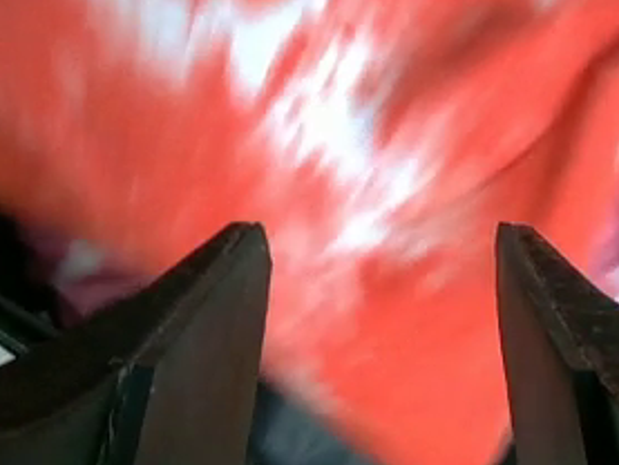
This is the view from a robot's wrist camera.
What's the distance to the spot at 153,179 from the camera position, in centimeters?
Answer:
23.7 centimeters
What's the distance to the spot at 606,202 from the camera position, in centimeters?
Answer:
27.9 centimeters
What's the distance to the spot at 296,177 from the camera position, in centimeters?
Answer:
25.0 centimeters
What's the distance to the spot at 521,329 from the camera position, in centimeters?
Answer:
11.2 centimeters
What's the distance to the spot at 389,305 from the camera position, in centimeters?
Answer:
24.9 centimeters
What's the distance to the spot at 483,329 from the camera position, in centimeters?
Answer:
25.7 centimeters
